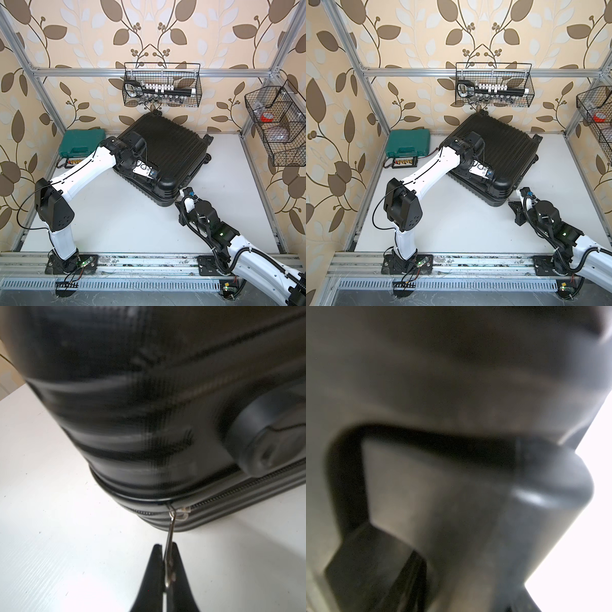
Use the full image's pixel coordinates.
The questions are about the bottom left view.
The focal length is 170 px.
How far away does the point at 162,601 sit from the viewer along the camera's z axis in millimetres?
63

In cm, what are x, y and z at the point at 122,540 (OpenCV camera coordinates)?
(-3.6, 9.1, 20.9)

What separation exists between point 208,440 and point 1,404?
25.45 inches

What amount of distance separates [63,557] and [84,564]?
32 millimetres

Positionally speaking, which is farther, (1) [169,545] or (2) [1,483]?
(2) [1,483]

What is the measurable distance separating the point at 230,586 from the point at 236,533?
4.7 cm

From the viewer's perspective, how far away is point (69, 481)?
0.28 m

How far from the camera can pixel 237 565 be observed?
0.551 feet

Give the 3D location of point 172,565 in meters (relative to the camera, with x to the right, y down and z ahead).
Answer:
(0.009, 0.045, 0.077)

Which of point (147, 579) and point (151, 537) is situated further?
point (151, 537)

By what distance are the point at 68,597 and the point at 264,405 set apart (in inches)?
9.59

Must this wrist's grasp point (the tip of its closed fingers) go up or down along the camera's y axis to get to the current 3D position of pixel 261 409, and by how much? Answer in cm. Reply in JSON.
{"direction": "up", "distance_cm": 6.8}

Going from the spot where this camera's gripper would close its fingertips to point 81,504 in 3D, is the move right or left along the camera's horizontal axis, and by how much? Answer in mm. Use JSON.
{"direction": "left", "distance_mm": 107}

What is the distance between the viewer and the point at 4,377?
1.835ft

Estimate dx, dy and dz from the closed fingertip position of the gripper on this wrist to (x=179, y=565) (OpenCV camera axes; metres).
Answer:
(0.008, -0.005, -0.018)

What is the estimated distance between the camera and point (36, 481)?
29.9 cm

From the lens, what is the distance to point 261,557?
0.17m

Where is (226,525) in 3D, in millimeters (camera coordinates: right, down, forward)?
(82, 69, 190)

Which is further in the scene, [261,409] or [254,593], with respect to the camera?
[254,593]

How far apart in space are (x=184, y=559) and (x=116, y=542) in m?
0.08

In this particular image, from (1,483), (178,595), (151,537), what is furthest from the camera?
(1,483)

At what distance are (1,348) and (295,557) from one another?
2.644 feet

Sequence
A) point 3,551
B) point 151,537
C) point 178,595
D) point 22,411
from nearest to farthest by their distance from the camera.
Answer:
point 178,595 → point 151,537 → point 3,551 → point 22,411

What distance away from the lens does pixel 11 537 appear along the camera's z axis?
25.1 centimetres

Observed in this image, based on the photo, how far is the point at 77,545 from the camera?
21.9cm

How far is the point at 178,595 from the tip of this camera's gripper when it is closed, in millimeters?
34

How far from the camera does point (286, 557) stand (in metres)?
0.16
